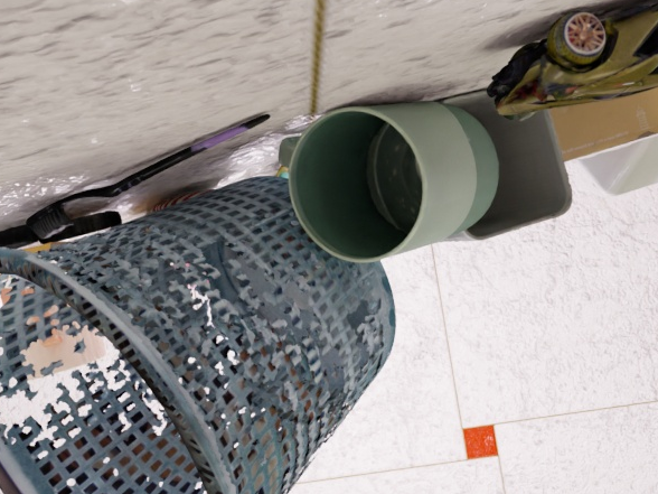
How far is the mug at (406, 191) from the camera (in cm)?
58.1
